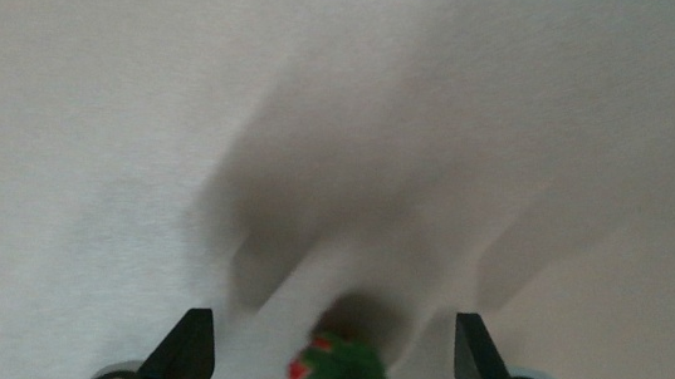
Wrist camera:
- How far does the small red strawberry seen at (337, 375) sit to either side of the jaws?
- Right 0.002 metres
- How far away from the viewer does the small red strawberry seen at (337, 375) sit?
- ~0.149 metres
